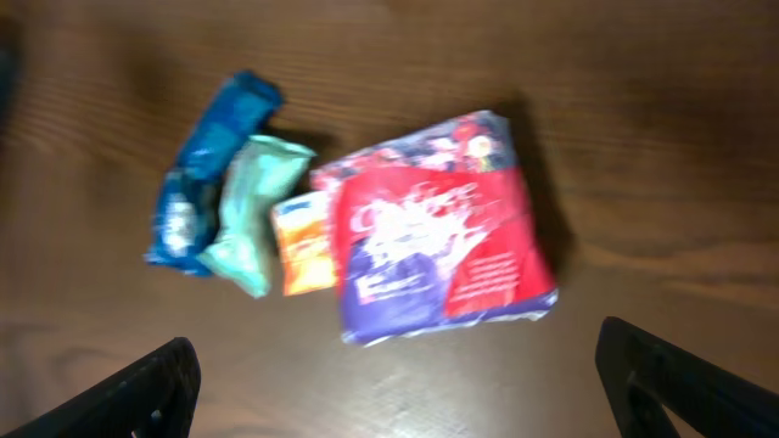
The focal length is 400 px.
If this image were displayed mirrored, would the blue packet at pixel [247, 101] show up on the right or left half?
right

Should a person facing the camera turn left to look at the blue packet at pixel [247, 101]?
no

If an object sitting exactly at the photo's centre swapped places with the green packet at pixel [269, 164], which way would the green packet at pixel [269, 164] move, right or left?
right

